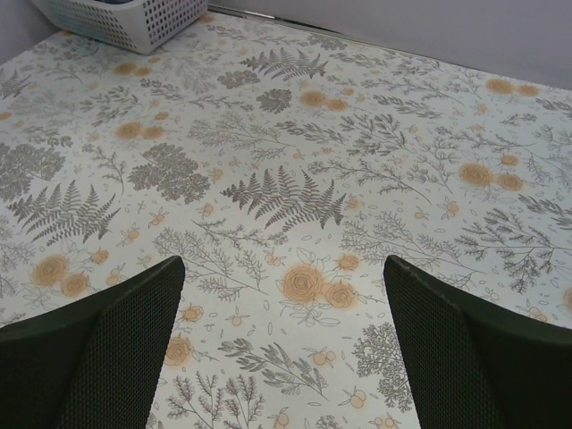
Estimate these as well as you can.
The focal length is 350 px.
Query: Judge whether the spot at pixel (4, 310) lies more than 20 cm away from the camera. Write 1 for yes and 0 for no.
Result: 1
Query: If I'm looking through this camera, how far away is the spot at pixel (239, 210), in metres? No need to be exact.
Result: 0.43 m
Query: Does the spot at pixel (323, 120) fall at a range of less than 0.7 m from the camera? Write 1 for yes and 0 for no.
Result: 1
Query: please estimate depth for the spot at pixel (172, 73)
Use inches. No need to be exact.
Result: 24 in
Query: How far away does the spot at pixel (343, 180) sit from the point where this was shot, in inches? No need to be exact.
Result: 18 in
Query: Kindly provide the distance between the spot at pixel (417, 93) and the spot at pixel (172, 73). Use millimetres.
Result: 417 mm
